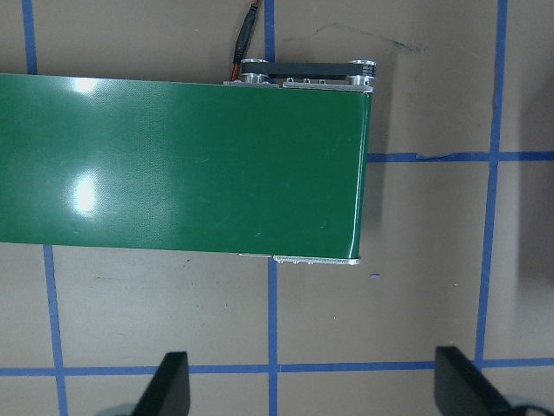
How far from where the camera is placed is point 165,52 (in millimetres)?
405

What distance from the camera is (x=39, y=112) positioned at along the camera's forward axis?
35.1 centimetres

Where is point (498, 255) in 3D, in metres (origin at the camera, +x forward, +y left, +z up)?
(0.441, -0.245, -0.053)

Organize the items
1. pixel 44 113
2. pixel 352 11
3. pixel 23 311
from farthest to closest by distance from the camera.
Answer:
pixel 23 311 > pixel 352 11 > pixel 44 113

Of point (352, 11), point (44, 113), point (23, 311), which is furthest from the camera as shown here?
point (23, 311)

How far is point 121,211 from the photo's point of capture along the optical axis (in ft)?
1.195

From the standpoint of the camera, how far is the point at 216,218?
36.5 cm

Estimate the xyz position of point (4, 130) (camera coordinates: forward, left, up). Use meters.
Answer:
(0.353, 0.238, 0.068)

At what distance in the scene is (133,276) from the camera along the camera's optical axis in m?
0.443

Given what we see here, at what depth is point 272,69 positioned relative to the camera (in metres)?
0.360

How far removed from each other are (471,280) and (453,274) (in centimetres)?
2.2

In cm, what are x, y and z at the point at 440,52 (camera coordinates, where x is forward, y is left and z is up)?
(40.7, -16.6, 15.8)

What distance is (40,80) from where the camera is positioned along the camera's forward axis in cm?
34.6

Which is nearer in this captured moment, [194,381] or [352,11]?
[352,11]

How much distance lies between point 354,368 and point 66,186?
0.358m

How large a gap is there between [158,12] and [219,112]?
5.50 inches

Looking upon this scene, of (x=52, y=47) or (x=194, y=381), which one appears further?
(x=194, y=381)

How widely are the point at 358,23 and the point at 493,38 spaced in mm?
140

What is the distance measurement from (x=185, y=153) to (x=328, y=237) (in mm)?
148

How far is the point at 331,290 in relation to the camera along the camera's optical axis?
447 mm

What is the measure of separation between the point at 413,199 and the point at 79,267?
1.209ft

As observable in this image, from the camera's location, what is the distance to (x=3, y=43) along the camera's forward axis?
404 millimetres

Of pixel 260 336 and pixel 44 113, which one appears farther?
pixel 260 336
